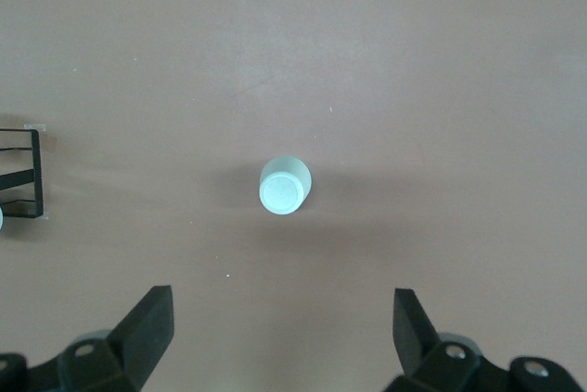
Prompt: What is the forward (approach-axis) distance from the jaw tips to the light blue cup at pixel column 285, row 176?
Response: 31.0 cm

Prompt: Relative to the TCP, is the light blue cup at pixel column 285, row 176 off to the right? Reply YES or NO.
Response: NO

